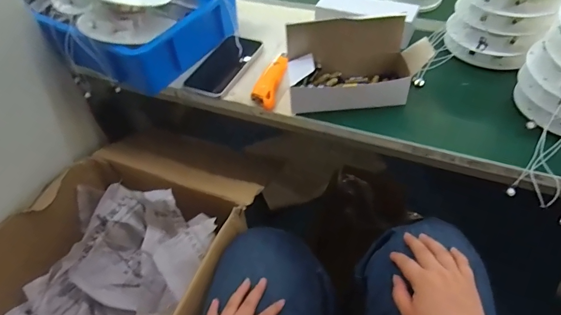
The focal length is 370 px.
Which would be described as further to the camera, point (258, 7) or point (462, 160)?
point (258, 7)

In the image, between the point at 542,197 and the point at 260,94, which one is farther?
the point at 260,94

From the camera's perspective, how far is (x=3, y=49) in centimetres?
69.3

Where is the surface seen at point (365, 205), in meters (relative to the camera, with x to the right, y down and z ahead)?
(0.210, 0.119, 0.923)

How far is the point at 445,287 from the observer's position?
0.40m

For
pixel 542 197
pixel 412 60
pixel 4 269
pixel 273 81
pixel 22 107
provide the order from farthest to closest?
1. pixel 22 107
2. pixel 4 269
3. pixel 273 81
4. pixel 412 60
5. pixel 542 197

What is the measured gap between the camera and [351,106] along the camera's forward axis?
0.56m

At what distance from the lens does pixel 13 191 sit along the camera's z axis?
2.901 feet

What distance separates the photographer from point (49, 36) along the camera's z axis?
25.19 inches

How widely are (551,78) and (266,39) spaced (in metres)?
0.45

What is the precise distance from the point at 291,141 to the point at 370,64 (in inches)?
36.49

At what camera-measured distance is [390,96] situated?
0.55m

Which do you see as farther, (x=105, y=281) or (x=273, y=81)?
(x=105, y=281)

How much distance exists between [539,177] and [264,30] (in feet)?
1.68

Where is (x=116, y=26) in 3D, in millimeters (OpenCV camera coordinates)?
(-247, -197, 564)

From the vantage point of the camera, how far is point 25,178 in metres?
0.90

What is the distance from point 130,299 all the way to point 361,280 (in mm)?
443

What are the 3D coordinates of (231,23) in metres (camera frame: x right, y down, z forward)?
(-0.089, -0.243, 0.677)

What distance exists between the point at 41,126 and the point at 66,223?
272 millimetres

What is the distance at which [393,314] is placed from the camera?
0.45 meters

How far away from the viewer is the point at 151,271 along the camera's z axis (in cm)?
71.3

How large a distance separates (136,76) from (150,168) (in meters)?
0.18

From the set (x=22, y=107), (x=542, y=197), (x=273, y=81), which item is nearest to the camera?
(x=542, y=197)
